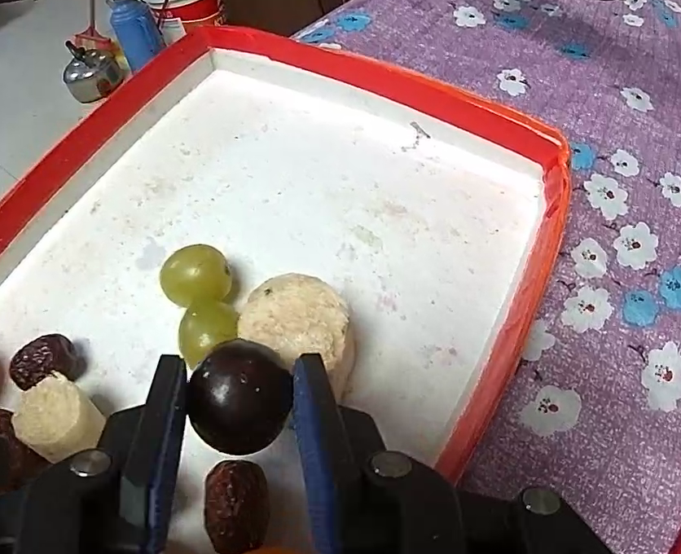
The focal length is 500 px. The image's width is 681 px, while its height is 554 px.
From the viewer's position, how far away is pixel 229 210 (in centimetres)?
20.6

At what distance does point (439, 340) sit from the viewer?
0.563ft

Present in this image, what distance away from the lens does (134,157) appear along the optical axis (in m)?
0.227

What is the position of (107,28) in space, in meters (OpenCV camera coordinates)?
(-0.974, -1.087, 1.818)

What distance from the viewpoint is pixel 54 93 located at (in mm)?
1734

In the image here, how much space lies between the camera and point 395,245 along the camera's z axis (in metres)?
0.193

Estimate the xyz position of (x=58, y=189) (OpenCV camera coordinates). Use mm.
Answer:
(-129, -40, 203)

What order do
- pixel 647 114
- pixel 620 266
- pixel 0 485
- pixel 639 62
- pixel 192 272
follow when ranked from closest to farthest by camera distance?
pixel 0 485
pixel 192 272
pixel 620 266
pixel 647 114
pixel 639 62

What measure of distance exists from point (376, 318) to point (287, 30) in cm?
152.9

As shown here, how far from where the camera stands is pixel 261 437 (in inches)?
4.67

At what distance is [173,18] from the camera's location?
4.948 feet

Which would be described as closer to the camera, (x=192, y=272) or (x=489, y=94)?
(x=192, y=272)

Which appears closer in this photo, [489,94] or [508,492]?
[508,492]

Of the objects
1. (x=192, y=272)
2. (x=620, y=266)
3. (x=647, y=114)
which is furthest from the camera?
(x=647, y=114)

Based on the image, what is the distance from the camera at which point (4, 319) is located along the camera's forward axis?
0.590ft

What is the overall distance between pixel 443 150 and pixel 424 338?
0.092m

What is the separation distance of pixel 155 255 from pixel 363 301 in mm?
86

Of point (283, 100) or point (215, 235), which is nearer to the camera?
point (215, 235)

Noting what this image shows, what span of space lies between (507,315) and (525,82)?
16.0 centimetres

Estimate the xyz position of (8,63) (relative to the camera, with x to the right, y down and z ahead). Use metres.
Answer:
(-1.678, -1.113, 2.008)

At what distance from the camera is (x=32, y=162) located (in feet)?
4.897

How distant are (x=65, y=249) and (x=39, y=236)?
0.72 inches

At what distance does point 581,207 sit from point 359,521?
0.590 ft
